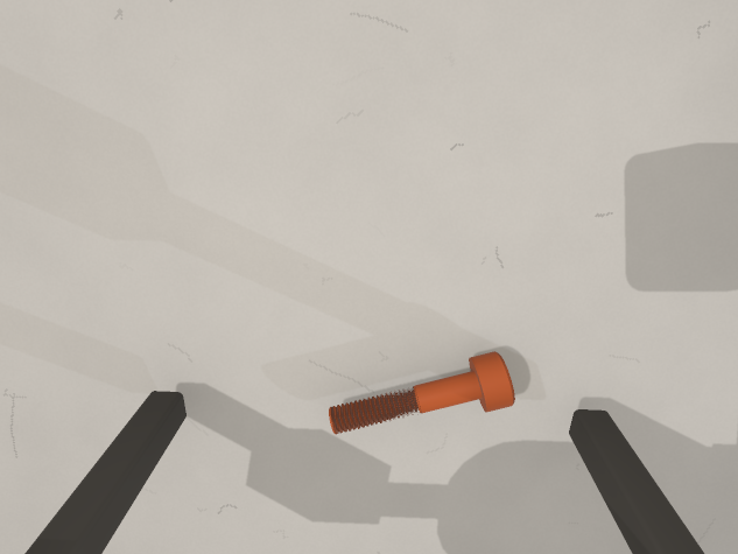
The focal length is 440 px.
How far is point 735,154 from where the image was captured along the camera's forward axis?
0.119 metres

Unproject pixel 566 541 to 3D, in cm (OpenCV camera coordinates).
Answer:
(6.1, 8.2, 13.7)

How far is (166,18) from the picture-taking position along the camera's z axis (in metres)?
0.116

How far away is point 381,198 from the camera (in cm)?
12.2

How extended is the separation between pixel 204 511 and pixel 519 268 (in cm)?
12.1

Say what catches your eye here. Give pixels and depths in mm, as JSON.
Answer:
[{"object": "bolt", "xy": [433, 395], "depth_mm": 119}]

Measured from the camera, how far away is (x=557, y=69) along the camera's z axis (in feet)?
0.383

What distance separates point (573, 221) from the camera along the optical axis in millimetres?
122

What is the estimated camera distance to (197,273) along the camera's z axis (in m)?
0.126

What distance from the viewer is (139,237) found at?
125mm

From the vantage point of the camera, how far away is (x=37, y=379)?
0.430ft

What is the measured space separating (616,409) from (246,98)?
5.45 inches

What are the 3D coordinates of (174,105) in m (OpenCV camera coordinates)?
(-0.053, -0.047, 0.119)

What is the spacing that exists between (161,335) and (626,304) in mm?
135

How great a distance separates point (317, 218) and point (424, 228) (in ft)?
0.099
